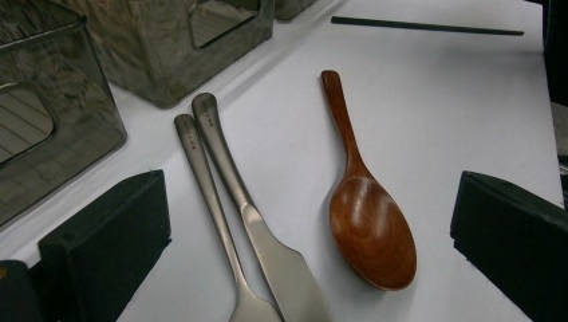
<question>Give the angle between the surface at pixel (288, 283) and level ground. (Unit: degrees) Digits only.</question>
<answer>2</answer>
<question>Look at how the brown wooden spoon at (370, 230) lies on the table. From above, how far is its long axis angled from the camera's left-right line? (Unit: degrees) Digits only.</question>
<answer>83</answer>
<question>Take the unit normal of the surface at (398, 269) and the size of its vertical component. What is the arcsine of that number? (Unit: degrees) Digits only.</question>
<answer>85</answer>
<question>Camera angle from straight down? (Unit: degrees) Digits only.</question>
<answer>41</answer>
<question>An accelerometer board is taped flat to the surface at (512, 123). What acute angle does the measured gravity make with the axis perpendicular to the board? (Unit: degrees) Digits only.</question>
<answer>0</answer>
